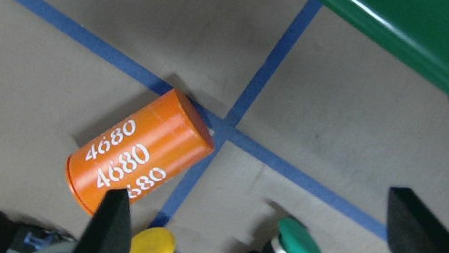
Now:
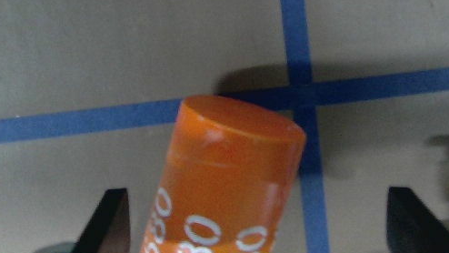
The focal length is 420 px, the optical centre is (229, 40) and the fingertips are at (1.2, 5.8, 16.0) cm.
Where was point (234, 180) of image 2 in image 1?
[171, 142]
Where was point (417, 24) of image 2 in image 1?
[303, 139]
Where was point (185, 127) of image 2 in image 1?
[167, 103]
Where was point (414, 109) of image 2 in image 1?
[270, 178]
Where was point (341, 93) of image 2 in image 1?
[243, 143]
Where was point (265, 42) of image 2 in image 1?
[229, 91]
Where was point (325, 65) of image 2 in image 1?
[247, 124]
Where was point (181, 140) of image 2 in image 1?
[159, 106]
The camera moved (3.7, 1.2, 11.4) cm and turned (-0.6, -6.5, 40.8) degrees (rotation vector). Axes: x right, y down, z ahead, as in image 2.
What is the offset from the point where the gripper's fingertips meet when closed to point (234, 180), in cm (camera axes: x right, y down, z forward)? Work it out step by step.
In image 1: (171, 142)
Lens distortion: small
With the camera's turn undone = (171, 142) rotated by (0.6, 6.5, -40.8) degrees = (294, 135)
Shift in x = 294 - 234 = 60 px
Pixels from centre = 294 - 229 = 65 px
Depth = (focal length × move right - pixels from centre × move ahead) / shift = (420 × 3.7 - 65 × 11.4) / 60 = (1554 - 741) / 60 = 813 / 60 = 13.6 cm
Right of the camera = (x - centre x) × depth / focal length = (234 - 229) × 13.6 / 420 = 0.2 cm
Down from the camera = (y - centre y) × depth / focal length = (180 - 40) × 13.6 / 420 = 4.5 cm
Offset = (right, down, depth) - fingertips = (0.2, 4.5, 13.6) - (1.2, 5.8, 16.0) = (-1.0, -1.3, -2.4) cm
Is that point where the fingertips would close? maybe
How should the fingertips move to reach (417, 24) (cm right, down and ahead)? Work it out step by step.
In image 1: (303, 139)
Lens distortion: small
With the camera's turn undone = (303, 139) rotated by (0.6, 6.5, -40.8) degrees = (397, 47)
Shift in y = 47 - 24 = 23 px
Pixels from centre = 47 - 40 = 7 px
Depth = (focal length × move down - pixels from centre × move ahead) / shift = (420 × 1.2 - 7 × 11.4) / 23 = (504 - 79.8) / 23 = 424.2 / 23 = 18.4 cm
Right of the camera = (x - centre x) × depth / focal length = (417 - 229) × 18.4 / 420 = 8.2 cm
Down from the camera = (y - centre y) × depth / focal length = (24 - 40) × 18.4 / 420 = -0.7 cm
Offset = (right, down, depth) - fingertips = (8.2, -0.7, 18.4) - (1.2, 5.8, 16.0) = (7.0, -6.5, 2.4) cm
Is that point where the fingertips would close? no
